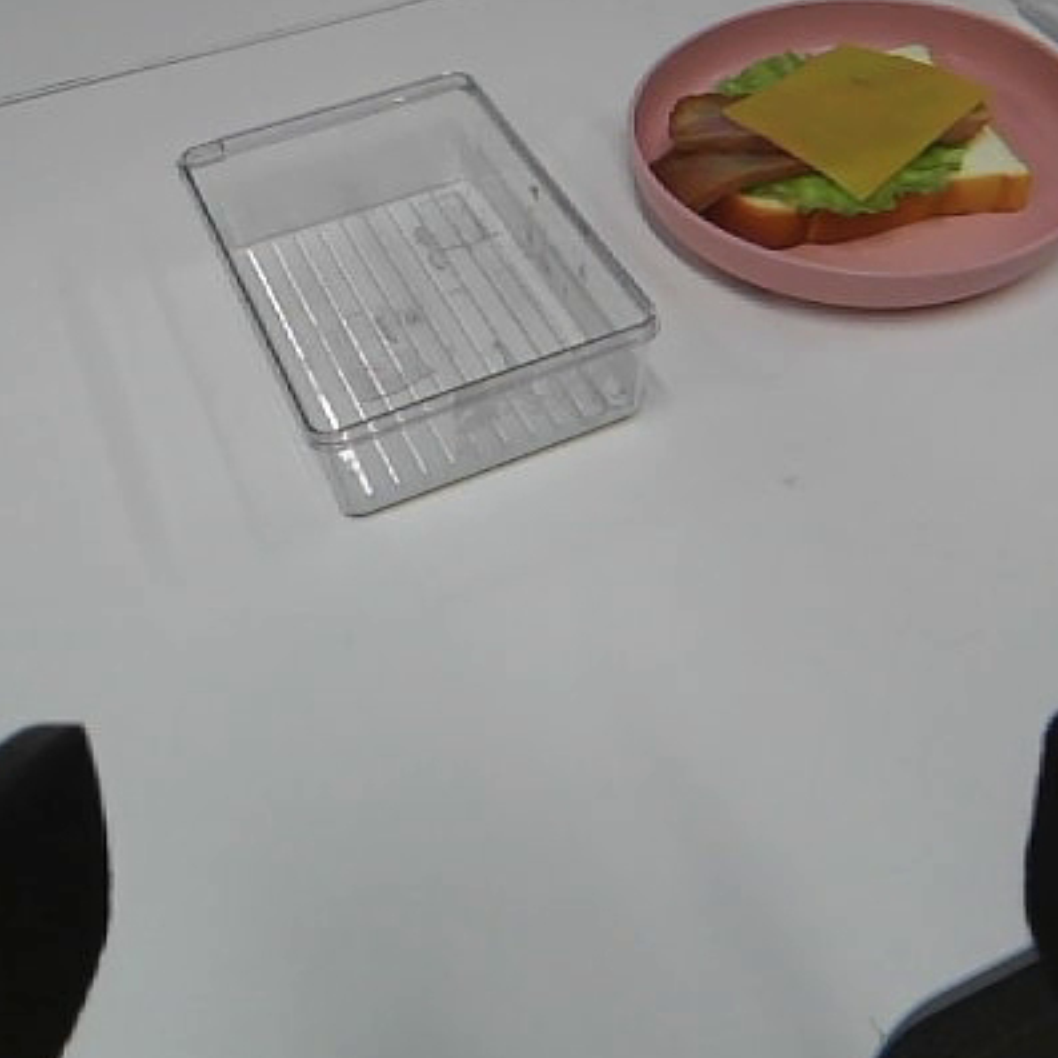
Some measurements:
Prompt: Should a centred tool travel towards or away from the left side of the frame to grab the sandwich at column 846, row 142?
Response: Away from

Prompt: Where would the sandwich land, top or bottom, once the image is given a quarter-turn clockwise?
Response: Bottom

